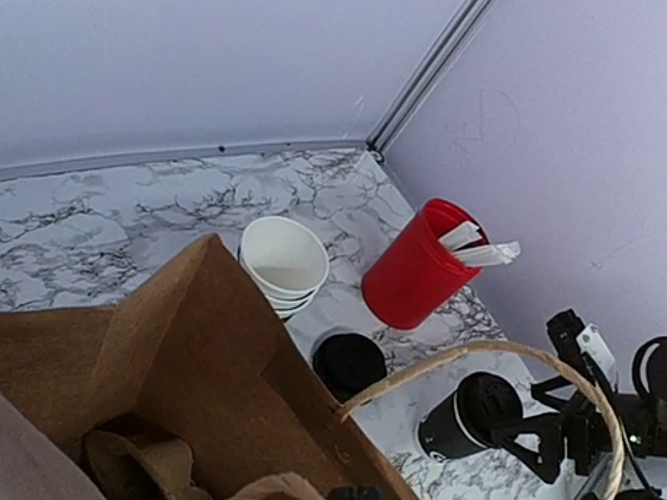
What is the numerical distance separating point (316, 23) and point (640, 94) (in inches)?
18.86

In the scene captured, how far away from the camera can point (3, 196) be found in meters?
0.49

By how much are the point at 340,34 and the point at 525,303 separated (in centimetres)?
53.7

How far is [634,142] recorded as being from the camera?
24.07 inches

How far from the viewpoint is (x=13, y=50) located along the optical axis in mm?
420

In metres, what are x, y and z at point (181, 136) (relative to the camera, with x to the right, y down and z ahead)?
(-0.223, -0.165, 0.683)

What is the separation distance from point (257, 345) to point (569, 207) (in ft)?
2.09

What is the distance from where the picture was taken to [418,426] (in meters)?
0.57

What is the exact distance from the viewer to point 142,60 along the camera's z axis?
0.54 m

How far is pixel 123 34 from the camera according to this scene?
19.31 inches

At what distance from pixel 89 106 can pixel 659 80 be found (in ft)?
2.53

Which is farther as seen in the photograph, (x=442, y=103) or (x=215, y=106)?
(x=442, y=103)

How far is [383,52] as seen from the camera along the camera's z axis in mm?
763

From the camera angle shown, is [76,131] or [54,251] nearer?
[54,251]

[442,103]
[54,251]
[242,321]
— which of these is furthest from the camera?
[442,103]

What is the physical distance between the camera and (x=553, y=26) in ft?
2.19

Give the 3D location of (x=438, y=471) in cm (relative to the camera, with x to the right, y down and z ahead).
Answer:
(12.4, 26.6, 53.7)

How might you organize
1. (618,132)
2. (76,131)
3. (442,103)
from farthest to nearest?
(442,103), (618,132), (76,131)

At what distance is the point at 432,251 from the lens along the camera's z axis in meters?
0.56

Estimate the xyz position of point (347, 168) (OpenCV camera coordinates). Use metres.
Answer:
(0.024, -0.140, 0.839)

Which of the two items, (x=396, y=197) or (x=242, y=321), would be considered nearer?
(x=242, y=321)

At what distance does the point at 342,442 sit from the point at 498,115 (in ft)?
2.30

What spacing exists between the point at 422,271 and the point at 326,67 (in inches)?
14.17
